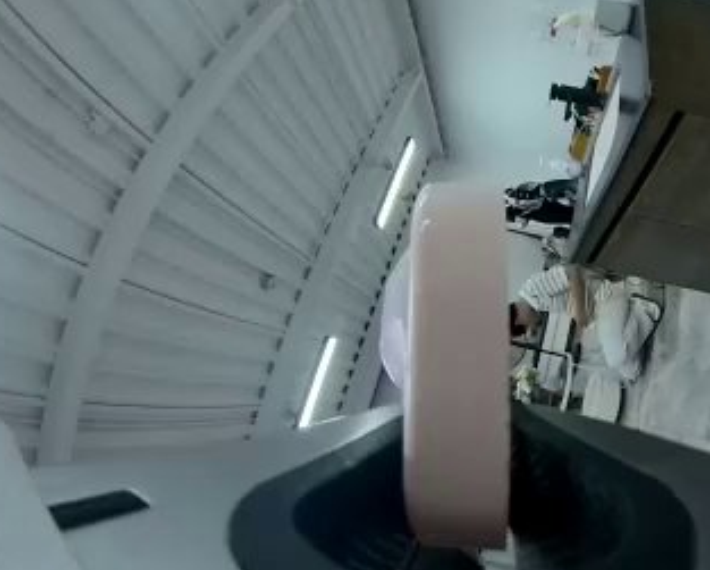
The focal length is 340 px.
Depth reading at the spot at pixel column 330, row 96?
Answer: 309 cm.
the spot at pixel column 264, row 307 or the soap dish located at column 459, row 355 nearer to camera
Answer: The soap dish located at column 459, row 355.
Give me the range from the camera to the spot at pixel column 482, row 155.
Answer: 515 cm.
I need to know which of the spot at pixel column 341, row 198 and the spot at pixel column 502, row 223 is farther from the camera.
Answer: The spot at pixel column 341, row 198.
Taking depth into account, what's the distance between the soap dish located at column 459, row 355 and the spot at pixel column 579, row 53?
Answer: 424 cm.
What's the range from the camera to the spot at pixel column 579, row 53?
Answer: 261 cm.
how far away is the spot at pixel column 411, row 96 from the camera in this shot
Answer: 411 cm.
